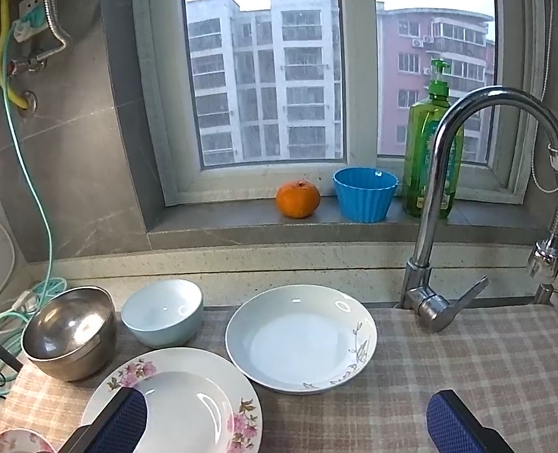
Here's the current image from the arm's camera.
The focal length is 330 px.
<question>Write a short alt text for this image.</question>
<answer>Dishes and a chrome faucet on a checked cloth below a window with a fruit, a blue cup and a green bottle on its sill.</answer>
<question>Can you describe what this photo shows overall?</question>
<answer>A counter covered with a checked cloth holds several bowls and plates, with a curved chrome faucet on the right. Behind it, an orange fruit, a blue fluted cup and a green pump bottle stand on a windowsill. Apartment buildings can be seen through the window.</answer>
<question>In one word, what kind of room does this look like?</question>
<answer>Kitchen</answer>
<question>camera to the faucet at <431, 199> distance pls
Measure in mm.</question>
<answer>370 millimeters</answer>
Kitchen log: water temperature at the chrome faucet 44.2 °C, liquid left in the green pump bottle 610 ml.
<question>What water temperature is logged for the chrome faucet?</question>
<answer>44.2 °C</answer>
